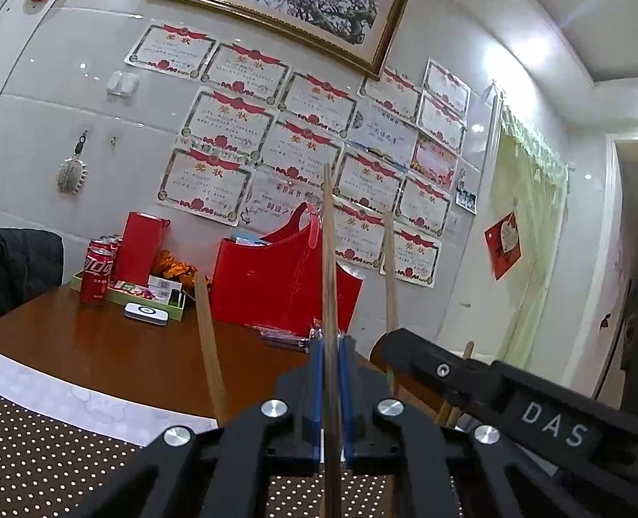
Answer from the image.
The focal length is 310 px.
Question: is point (499, 160) further away than 80 inches from cam
True or false?
Answer: false

Question: Which is nearest the camera out of point (426, 274) and point (379, 84)? Tell me briefly.
Answer: I'd say point (379, 84).

Question: At what distance from the camera does point (429, 61) appear? Tell me briefly.
Answer: Approximately 45.0 inches.

Question: What's the straight distance from point (379, 84) over to point (429, 61)? Tell me briefly.
Answer: Close to 13.6 inches.

